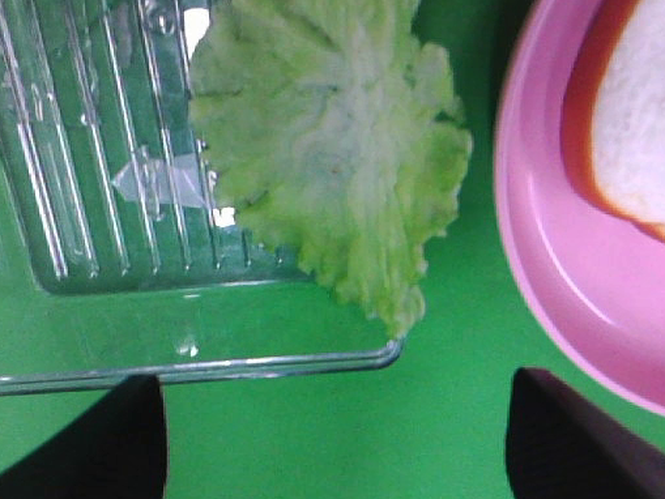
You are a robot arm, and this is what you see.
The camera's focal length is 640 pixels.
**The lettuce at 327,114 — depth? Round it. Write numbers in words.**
nineteen centimetres

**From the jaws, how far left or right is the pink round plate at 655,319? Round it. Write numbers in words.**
twelve centimetres right

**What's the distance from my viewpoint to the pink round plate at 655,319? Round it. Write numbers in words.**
twenty-three centimetres

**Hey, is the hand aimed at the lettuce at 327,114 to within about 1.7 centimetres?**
no

